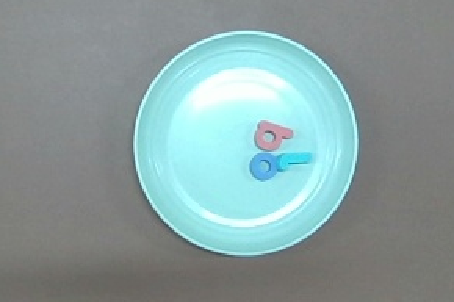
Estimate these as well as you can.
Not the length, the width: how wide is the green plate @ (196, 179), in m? around 0.199 m
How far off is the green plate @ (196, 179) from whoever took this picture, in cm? around 55.4 cm
